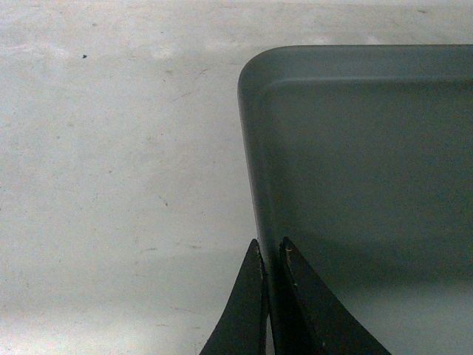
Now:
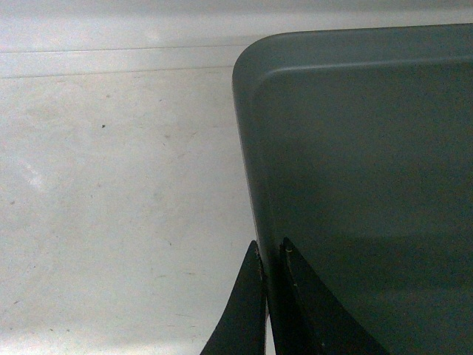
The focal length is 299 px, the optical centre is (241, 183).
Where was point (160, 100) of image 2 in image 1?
[161, 33]
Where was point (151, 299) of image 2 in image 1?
[134, 282]
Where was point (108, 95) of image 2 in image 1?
[94, 24]
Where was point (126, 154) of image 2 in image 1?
[111, 90]
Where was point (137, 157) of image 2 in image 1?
[126, 94]
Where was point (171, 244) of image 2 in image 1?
[167, 204]
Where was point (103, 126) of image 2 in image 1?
[85, 56]
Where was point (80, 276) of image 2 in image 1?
[28, 244]
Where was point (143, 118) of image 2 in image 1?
[138, 50]
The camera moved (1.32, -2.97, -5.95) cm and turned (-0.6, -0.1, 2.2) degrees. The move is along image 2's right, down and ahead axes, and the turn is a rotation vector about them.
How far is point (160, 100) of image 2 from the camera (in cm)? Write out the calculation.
Match in image 1: (161, 33)
Lens distortion: small
Corrected for the turn = (161, 33) rotated by (0.6, 0.1, -2.2) degrees = (155, 32)
Parallax in y = 32 - 100 = -68 px
Pixels from centre = 32 - 183 = -151 px
Depth = (focal length * move down - pixels from centre * move ahead) / parallax = (299 * (-2.97) - (-151) * (-5.95)) / (-68) = (-888.03 - 898.45) / (-68) = -1786.48 / (-68) = 26.3 cm
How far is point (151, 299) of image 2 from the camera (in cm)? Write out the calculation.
Match in image 1: (134, 282)
Lens distortion: small
Corrected for the turn = (134, 282) rotated by (0.6, 0.1, -2.2) degrees = (139, 282)
Parallax in y = 282 - 299 = -17 px
Pixels from centre = 282 - 183 = 99 px
Depth = (focal length * move down - pixels from centre * move ahead) / parallax = (299 * (-2.97) - 99 * (-5.95)) / (-17) = (-888.03 - (-589.05)) / (-17) = -298.98 / (-17) = 17.6 cm
